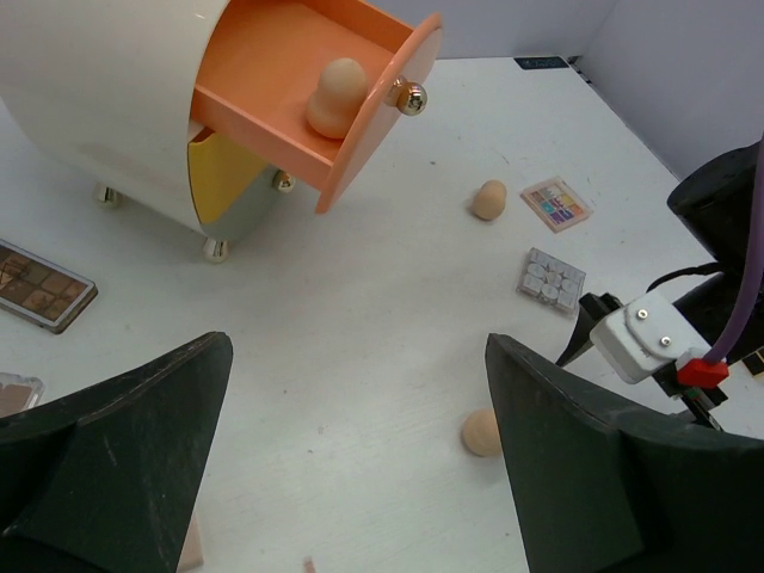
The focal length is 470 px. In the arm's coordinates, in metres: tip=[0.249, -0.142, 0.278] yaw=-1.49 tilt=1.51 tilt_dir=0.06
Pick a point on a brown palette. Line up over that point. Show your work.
Brown palette: pixel (42, 287)
Where the gripper would land: (288, 506)
Error right in the image: about -0.232 m
Error up in the image: about 0.162 m
Image right, in the arm's axes = (cos(yaw), sin(yaw)) = (cos(-1.49), sin(-1.49)) = (0.081, -0.997)
Image up, in the arm's axes = (-sin(yaw), cos(yaw)) = (0.997, 0.081)
Move = error right * image right + error up * image up = -0.232 * (0.081, -0.997) + 0.162 * (0.997, 0.081) = (0.143, 0.244) m
Target = tip + move = (0.249, -0.142) + (0.143, 0.244) = (0.392, 0.102) m
Length of the move = sqrt(0.143^2 + 0.244^2) = 0.283 m
Lined up before moving (within 0.02 m)? 0.283 >= 0.02, so no
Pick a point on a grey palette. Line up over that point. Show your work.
Grey palette: pixel (550, 278)
Where the gripper would land: (288, 506)
Error right in the image: about 0.266 m
Error up in the image: about 0.247 m
Image right, in the arm's axes = (cos(yaw), sin(yaw)) = (cos(-1.49), sin(-1.49)) = (0.081, -0.997)
Image up, in the arm's axes = (-sin(yaw), cos(yaw)) = (0.997, 0.081)
Move = error right * image right + error up * image up = 0.266 * (0.081, -0.997) + 0.247 * (0.997, 0.081) = (0.268, -0.245) m
Target = tip + move = (0.249, -0.142) + (0.268, -0.245) = (0.517, -0.387) m
Length of the move = sqrt(0.268^2 + (-0.245)^2) = 0.363 m
Lined up before moving (within 0.02 m)? 0.363 >= 0.02, so no
